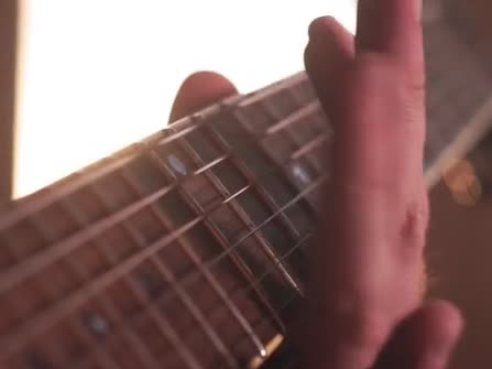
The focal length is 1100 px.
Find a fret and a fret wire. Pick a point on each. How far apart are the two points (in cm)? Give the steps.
Fret: at (236, 254), depth ≈ 22.5 cm
Fret wire: at (223, 238), depth ≈ 22.6 cm
Offset in the image plane ≈ 0.4 cm
Depth offset = 22.6 − 22.5 = 0.1 cm
Straight-line distance = √(offset in the image plane² + depth offset²) = √(0.4² + 0.1²) = 0.4 cm
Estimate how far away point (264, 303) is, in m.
0.225
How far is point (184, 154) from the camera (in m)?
0.234
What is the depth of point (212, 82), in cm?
29.2
